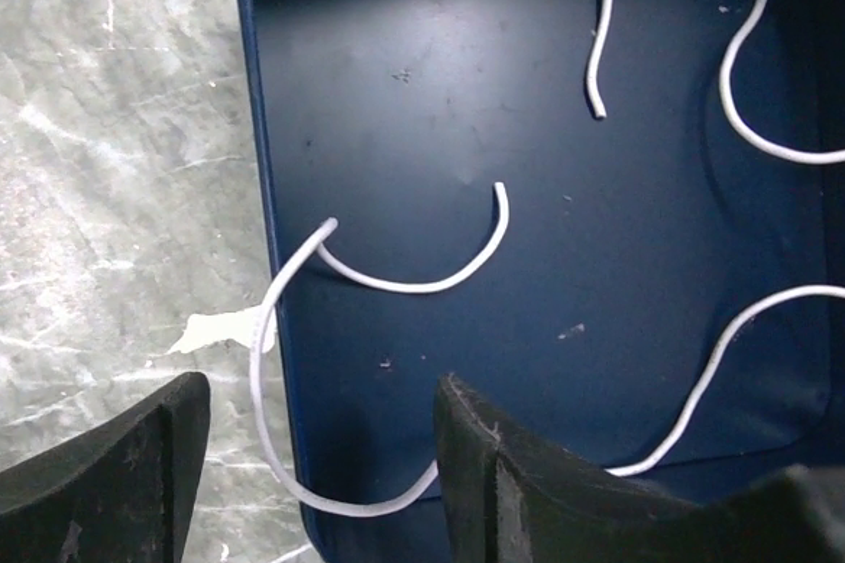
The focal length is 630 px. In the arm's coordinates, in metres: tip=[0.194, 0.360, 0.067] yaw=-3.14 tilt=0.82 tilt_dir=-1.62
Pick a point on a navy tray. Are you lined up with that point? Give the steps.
Navy tray: at (415, 65)
Spot straight below the gripper: (317, 361)
Gap right in the picture ≈ 0.031 m
Gap up in the picture ≈ 0.095 m
Picture right, in the arm's axes = (cos(yaw), sin(yaw)) = (cos(-3.14), sin(-3.14)) = (-1.000, -0.002)
Picture up, in the arm's axes = (-sin(yaw), cos(yaw)) = (0.002, -1.000)
Move = gap right × picture right + gap up × picture up = 0.031 × (-1.000, -0.002) + 0.095 × (0.002, -1.000) = (-0.031, -0.095) m
Goal = tip + move = (0.194, 0.360) + (-0.031, -0.095) = (0.163, 0.265) m
Distance to move = √((-0.031)² + (-0.095)²) = 0.100 m
Lined up (within 0.02 m)? 0.100 ≥ 0.02, so no
